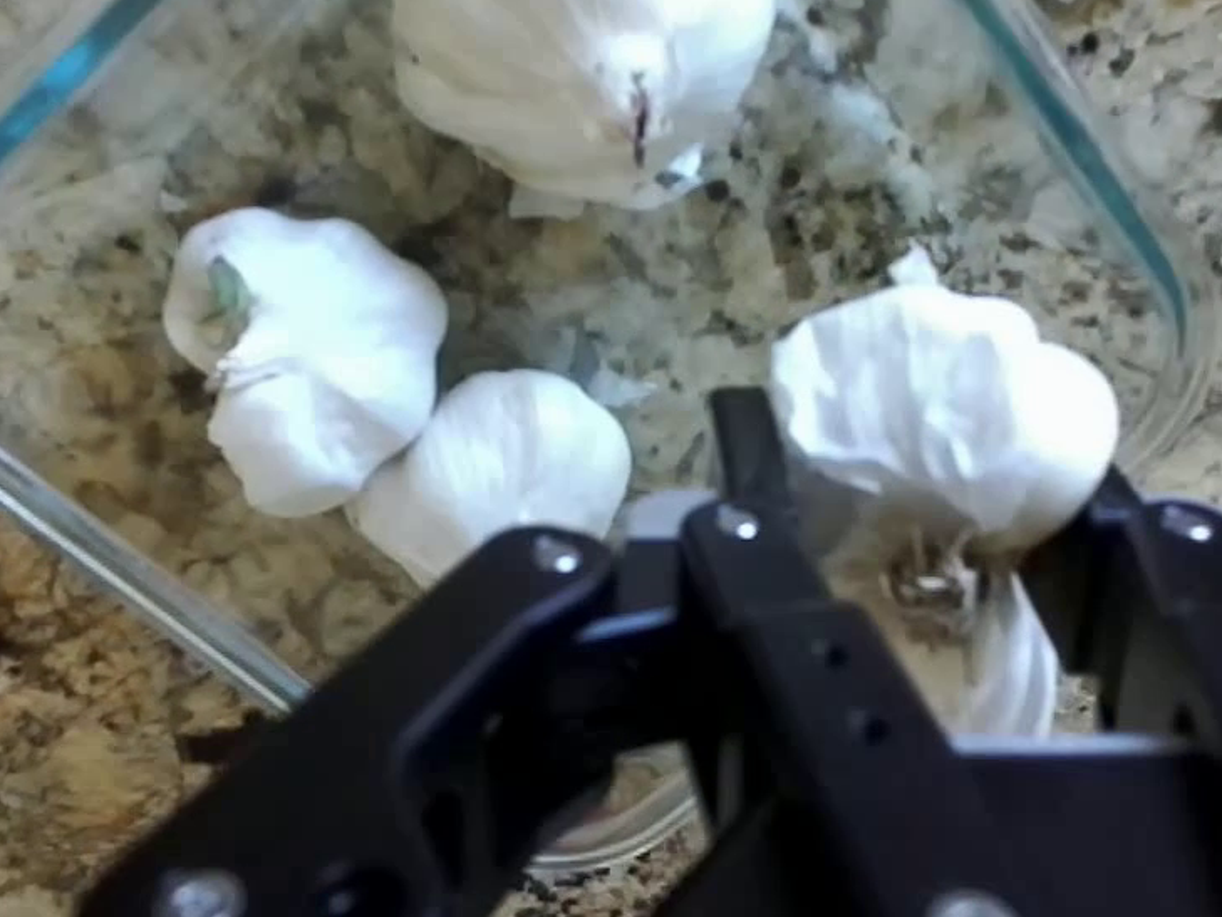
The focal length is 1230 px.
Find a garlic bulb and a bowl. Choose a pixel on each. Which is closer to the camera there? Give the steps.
Garlic bulb: at (332, 309), depth ≈ 20.4 cm
Bowl: at (198, 104), depth ≈ 22.6 cm
Compare the depths: 20.4 < 22.6
Answer: garlic bulb
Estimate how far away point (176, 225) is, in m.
0.235
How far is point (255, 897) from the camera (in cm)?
7.8
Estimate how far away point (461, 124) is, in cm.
19.8
